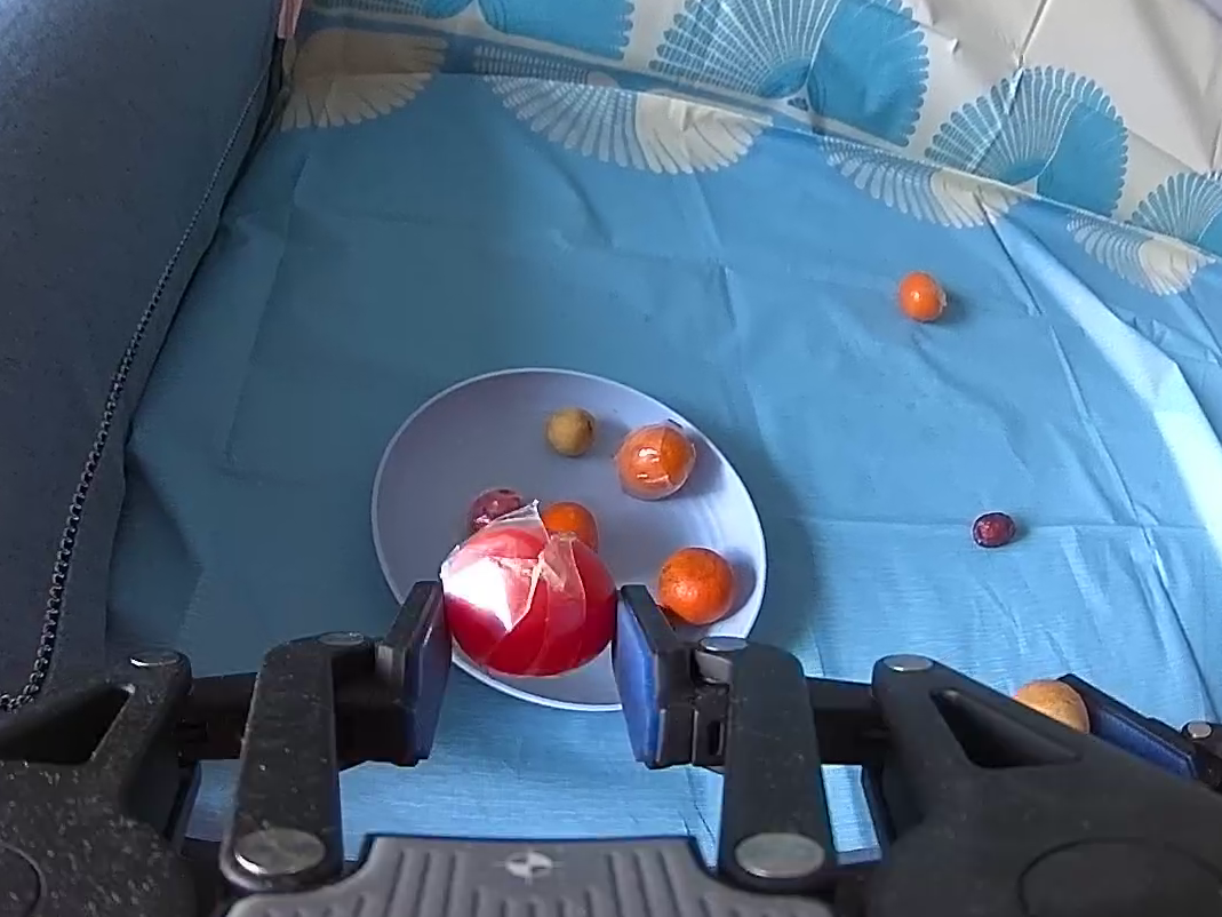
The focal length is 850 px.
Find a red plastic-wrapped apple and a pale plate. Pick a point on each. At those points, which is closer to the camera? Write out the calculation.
Red plastic-wrapped apple: pixel (532, 601), depth ~ 13.8 cm
Pale plate: pixel (474, 436), depth ~ 44.6 cm
Comparison: 13.8 < 44.6
Closer to the camera: red plastic-wrapped apple
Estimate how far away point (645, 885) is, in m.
0.057
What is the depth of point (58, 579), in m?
0.303
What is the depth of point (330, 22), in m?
0.660
